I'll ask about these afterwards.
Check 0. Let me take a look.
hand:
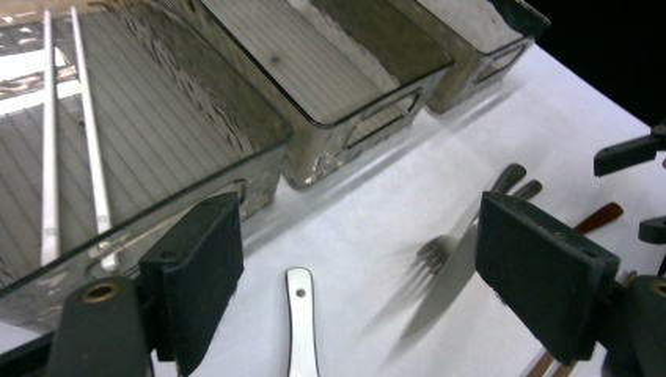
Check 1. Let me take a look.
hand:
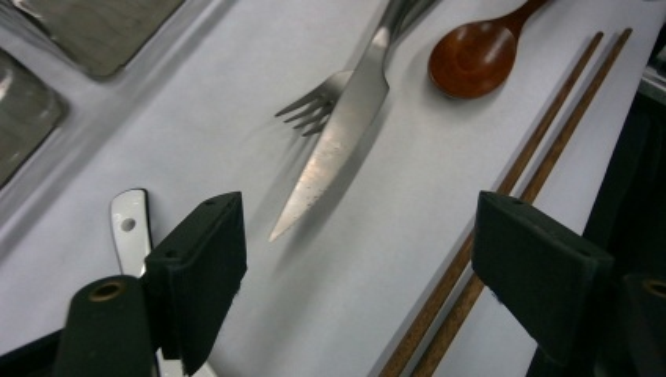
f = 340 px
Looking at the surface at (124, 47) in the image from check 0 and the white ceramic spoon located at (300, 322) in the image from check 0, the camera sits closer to the white ceramic spoon located at (300, 322) in the image from check 0.
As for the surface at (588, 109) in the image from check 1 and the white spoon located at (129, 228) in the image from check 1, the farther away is the surface at (588, 109) in the image from check 1.
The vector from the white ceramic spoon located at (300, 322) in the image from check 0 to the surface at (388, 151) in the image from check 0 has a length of 171 mm.
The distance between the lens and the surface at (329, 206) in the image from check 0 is 263 mm.
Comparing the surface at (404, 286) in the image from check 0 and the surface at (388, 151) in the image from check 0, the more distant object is the surface at (388, 151) in the image from check 0.
